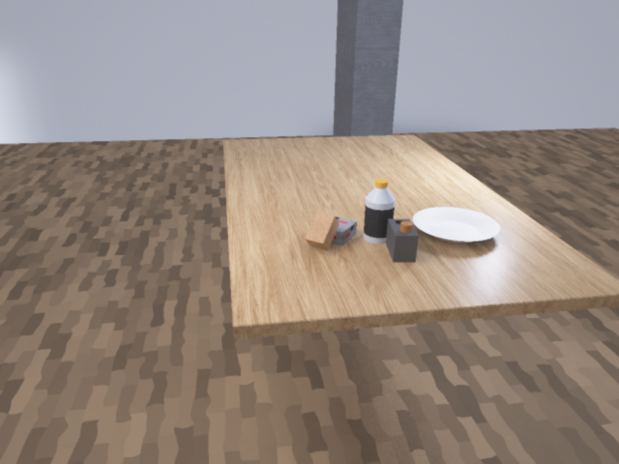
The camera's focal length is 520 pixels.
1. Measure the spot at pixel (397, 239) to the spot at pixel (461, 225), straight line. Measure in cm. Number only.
28.5
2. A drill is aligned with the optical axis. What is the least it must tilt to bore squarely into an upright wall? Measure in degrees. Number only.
25
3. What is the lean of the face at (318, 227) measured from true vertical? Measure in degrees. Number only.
48
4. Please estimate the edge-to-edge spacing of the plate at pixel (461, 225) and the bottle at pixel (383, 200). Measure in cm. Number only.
6.2
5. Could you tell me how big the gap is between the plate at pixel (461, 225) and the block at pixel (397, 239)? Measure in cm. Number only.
4.6
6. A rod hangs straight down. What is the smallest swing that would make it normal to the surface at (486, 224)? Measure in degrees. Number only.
28
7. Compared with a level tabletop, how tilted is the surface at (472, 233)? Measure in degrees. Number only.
2
